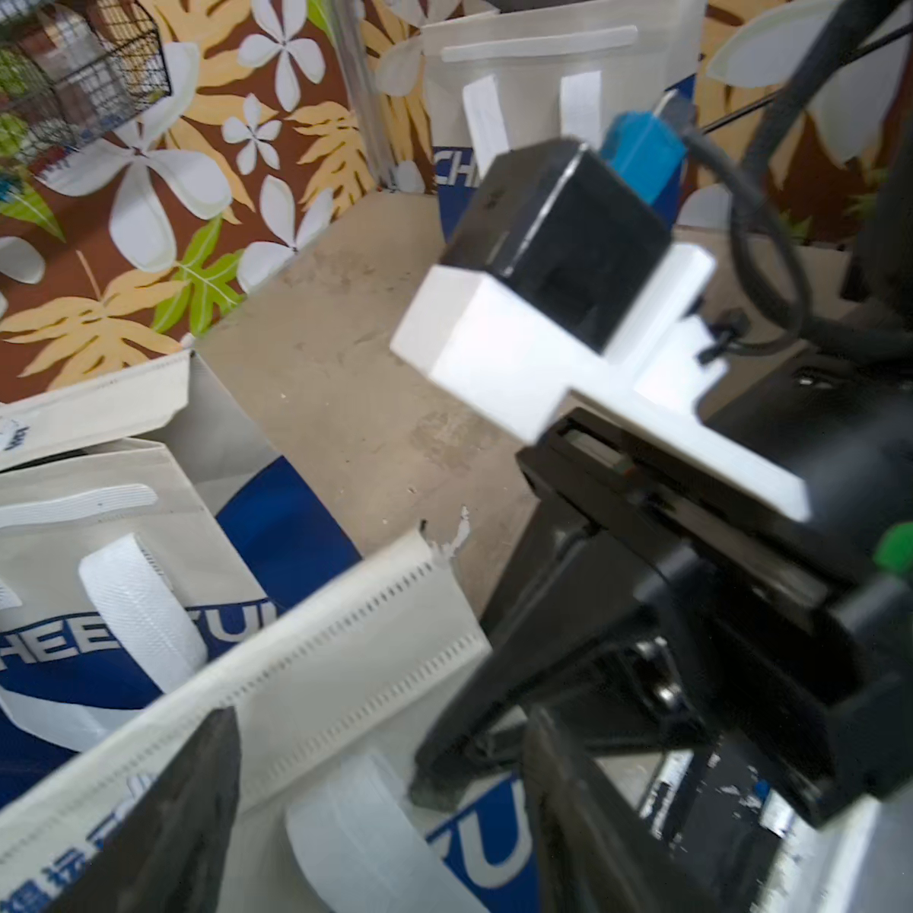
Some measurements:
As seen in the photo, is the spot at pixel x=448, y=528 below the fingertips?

No.

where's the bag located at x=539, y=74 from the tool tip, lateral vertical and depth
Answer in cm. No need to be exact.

It's 11 cm to the right, 15 cm up and 38 cm forward.

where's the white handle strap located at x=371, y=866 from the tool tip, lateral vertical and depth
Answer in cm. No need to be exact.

It's 0 cm to the left, 6 cm down and 1 cm forward.

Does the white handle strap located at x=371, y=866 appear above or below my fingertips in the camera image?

In the camera image, the white handle strap located at x=371, y=866 is below the fingertips.

